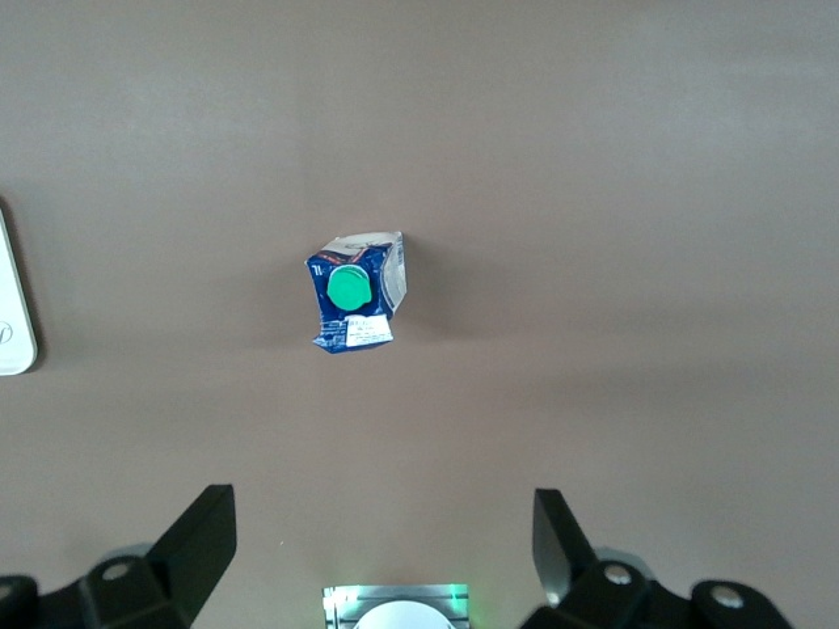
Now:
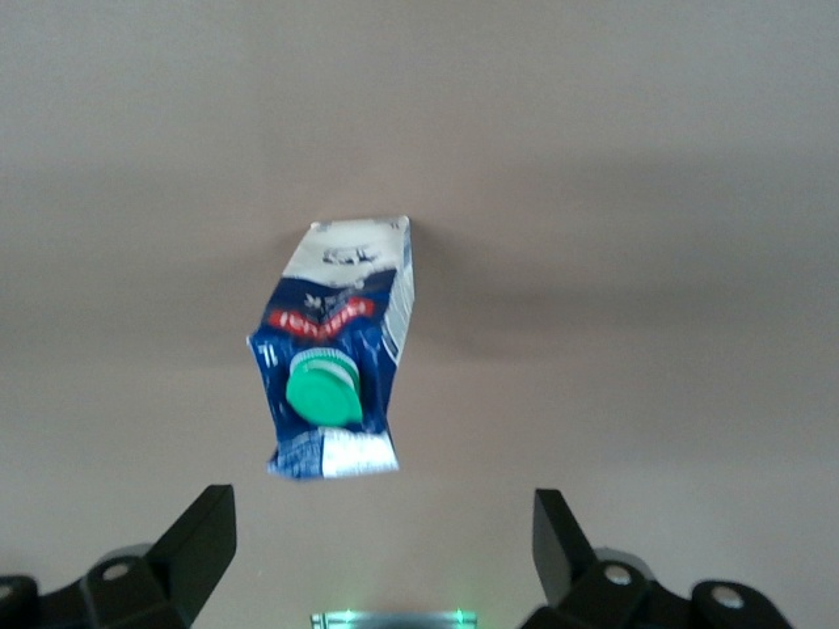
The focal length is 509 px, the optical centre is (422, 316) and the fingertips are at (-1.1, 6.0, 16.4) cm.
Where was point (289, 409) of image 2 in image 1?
[328, 300]
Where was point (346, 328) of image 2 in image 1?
[360, 256]
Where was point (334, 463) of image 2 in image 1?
[355, 336]
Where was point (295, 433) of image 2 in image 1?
[331, 318]
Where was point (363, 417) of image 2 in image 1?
[371, 304]
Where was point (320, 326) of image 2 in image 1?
[347, 259]
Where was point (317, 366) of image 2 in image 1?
[345, 271]
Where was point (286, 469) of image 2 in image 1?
[324, 341]
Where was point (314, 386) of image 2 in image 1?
[344, 281]
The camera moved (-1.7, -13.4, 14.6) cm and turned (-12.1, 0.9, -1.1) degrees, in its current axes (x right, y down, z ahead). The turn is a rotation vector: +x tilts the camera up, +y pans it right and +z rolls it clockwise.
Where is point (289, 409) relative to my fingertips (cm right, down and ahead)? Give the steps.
In image 1: (328, 300)
Lens distortion: small
Corrected for the turn = (328, 300) rotated by (12.1, -0.9, 1.1) degrees = (318, 188)
Parallax in y = 188 − 409 = -221 px
Pixels from centre = 188 − 316 = -128 px
Depth = (focal length × move down − pixels from centre × move ahead) / parallax = (509 × (-13.4) − (-128) × 14.6) / (-221) = (-6820.6 − (-1868.8)) / (-221) = -4951.8 / (-221) = 22.4 cm
Right of the camera = (x − centre x) × depth / focal length = (289 − 422) × 22.4 / 509 = -5.9 cm
Down from the camera = (y − centre y) × depth / focal length = (409 − 316) × 22.4 / 509 = 4.1 cm
Offset = (right, down, depth) − fingertips = (-5.9, 4.1, 22.4) − (-1.1, 6.0, 16.4) = (-4.8, -1.9, 6.0) cm
If I closed now, would that point be between the fingertips? no
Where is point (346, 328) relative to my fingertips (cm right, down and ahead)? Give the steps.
In image 1: (360, 256)
Lens distortion: small
Corrected for the turn = (360, 256) rotated by (12.1, -0.9, 1.1) degrees = (351, 141)
Parallax in y = 141 − 328 = -187 px
Pixels from centre = 141 − 316 = -175 px
Depth = (focal length × move down − pixels from centre × move ahead) / parallax = (509 × (-13.4) − (-175) × 14.6) / (-187) = (-6820.6 − (-2555)) / (-187) = -4265.6 / (-187) = 22.8 cm
Right of the camera = (x − centre x) × depth / focal length = (346 − 422) × 22.8 / 509 = -3.4 cm
Down from the camera = (y − centre y) × depth / focal length = (328 − 316) × 22.8 / 509 = 0.5 cm
Offset = (right, down, depth) − fingertips = (-3.4, 0.5, 22.8) − (-1.1, 6.0, 16.4) = (-2.3, -5.5, 6.4) cm
If I closed now, would that point be between the fingertips? no
